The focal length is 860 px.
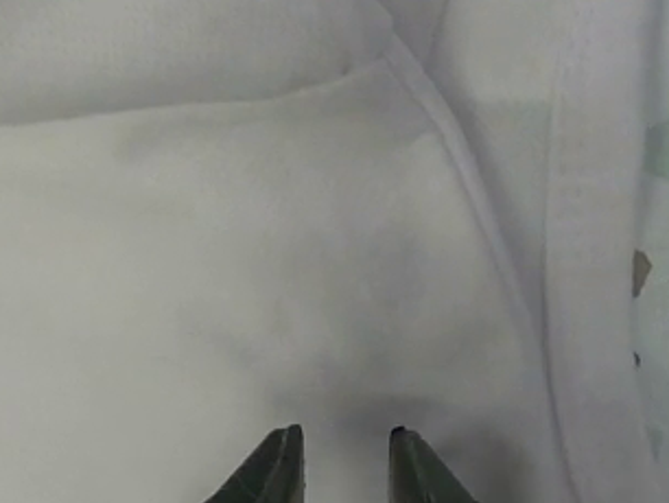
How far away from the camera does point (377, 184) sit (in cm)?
14.4

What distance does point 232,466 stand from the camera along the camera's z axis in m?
0.174

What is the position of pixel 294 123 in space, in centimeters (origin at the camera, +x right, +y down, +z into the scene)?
(-0.6, -2.0, 14.2)

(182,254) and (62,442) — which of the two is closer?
(182,254)

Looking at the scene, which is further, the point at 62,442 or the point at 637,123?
the point at 62,442

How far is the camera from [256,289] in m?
0.152

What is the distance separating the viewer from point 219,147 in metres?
0.145

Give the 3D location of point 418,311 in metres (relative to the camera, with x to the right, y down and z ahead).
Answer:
(0.015, 0.010, 0.148)

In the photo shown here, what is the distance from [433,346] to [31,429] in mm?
96

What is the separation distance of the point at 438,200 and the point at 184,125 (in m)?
0.043

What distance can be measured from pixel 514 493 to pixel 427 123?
2.79 inches

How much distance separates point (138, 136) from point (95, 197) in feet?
0.052

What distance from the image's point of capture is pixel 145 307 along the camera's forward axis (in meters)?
0.160

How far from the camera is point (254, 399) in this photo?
6.43 inches

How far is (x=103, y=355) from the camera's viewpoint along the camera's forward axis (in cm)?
17.1

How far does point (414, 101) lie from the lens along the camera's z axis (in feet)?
0.475

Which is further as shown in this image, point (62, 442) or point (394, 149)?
point (62, 442)

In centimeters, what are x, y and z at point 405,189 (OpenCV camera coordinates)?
(1.2, -1.0, 14.4)

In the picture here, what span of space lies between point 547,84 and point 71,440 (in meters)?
0.122

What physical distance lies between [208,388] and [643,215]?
8.5 centimetres

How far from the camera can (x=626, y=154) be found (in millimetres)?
143
